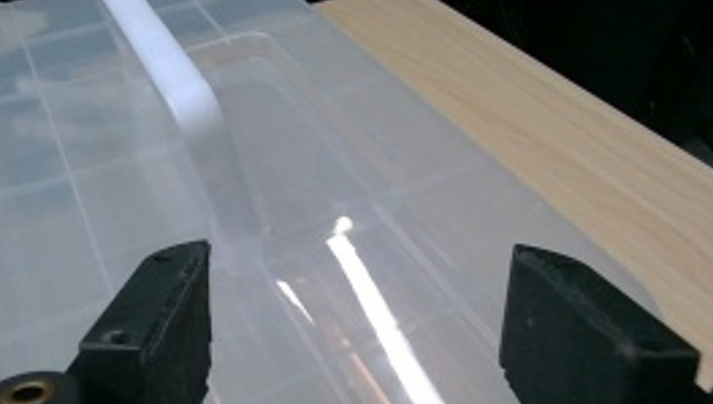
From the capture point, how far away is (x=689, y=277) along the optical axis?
0.415m

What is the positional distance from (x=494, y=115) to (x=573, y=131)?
6.8cm

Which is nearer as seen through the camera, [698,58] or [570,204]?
[570,204]

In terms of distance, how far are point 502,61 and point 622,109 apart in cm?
103.9

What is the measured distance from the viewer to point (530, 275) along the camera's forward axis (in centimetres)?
9.7

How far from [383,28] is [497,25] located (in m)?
1.067

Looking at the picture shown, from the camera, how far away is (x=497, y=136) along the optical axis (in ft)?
1.732

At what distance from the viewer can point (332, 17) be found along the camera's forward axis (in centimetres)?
68.8

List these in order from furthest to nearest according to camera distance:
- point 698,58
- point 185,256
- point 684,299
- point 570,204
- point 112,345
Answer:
1. point 698,58
2. point 570,204
3. point 684,299
4. point 185,256
5. point 112,345

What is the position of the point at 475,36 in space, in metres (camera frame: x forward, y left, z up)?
(0.663, -0.126, 0.177)

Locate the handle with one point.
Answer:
(158, 44)

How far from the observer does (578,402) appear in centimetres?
8.1

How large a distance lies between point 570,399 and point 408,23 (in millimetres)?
643

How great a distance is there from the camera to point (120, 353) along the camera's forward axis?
0.065 m

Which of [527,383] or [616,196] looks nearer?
[527,383]

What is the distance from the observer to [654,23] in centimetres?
137.0

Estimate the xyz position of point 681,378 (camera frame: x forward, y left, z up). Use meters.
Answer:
(0.071, -0.038, -0.021)

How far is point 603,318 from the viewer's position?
0.079 meters
